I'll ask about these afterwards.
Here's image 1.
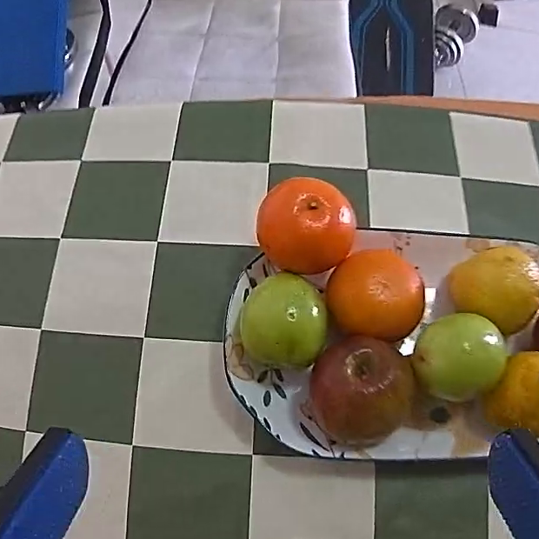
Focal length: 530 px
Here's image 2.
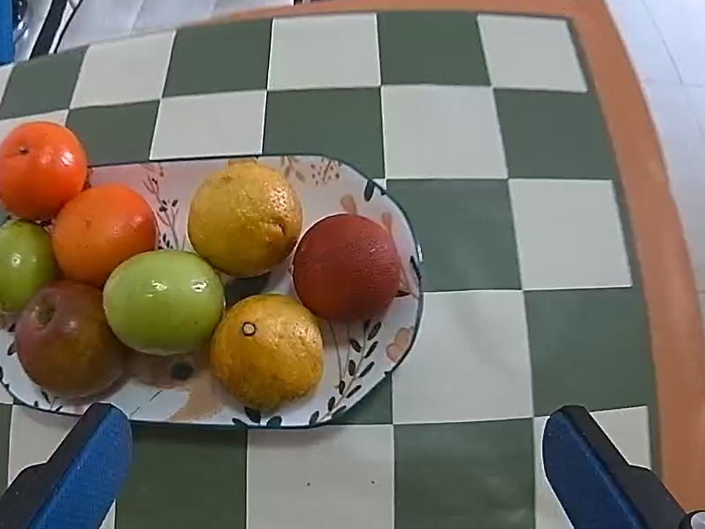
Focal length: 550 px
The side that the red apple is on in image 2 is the left.
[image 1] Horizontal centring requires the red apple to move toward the left.
